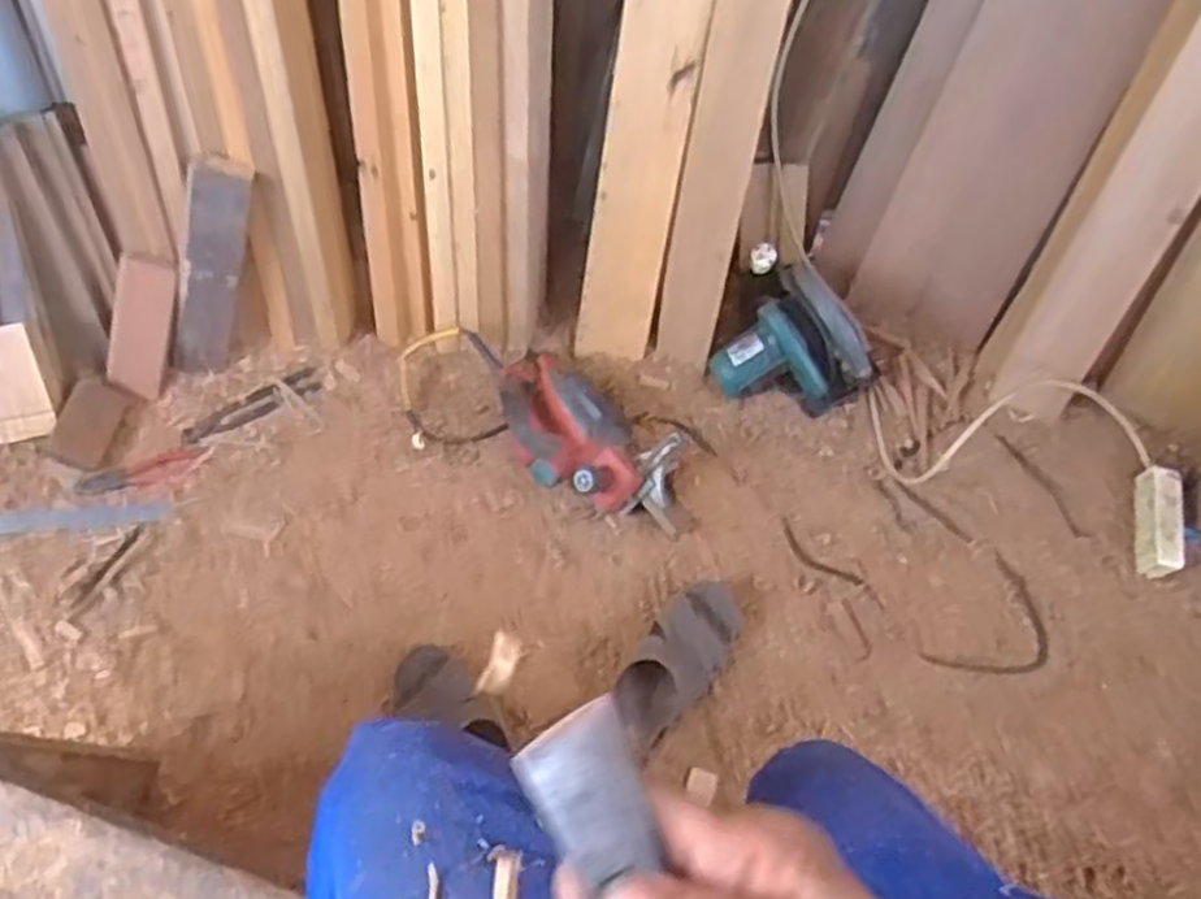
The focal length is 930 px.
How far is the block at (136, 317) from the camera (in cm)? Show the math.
Edge pixels: (151, 255), (134, 394)
True span parallel to the image plane ≈ 20.9 cm
Span in the image = √((151 - 134)² + (394 - 255)²) = 140 px
Distance = focal length · true span / span in the image = 930 · 20.9 / 140 = 138.8 cm
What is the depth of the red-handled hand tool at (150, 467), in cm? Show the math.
Edge pixels: (76, 493), (210, 452)
True span parallel to the image plane ≈ 20.9 cm
Span in the image = √((210 - 76)² + (493 - 452)²) = 140 px
Distance = focal length · true span / span in the image = 930 · 20.9 / 140 = 138.8 cm
